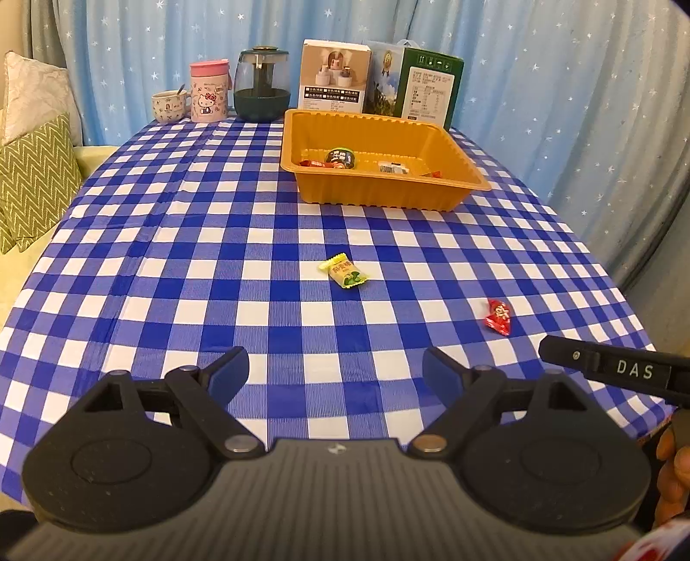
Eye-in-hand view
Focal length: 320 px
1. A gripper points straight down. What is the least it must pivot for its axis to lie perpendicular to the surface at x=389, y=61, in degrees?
89
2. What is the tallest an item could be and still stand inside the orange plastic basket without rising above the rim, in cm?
6.4
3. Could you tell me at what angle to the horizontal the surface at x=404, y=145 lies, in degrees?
81
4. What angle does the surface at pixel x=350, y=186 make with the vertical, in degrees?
20
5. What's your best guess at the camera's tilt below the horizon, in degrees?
45
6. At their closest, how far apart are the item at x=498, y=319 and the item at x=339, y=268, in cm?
12.4
